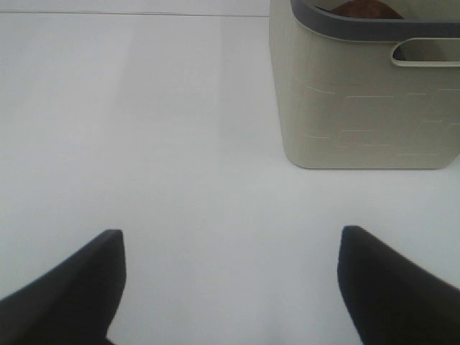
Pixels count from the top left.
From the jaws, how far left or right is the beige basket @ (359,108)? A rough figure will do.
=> My estimate is 13 cm to the right.
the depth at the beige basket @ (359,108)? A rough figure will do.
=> The camera is 36 cm from the beige basket @ (359,108).
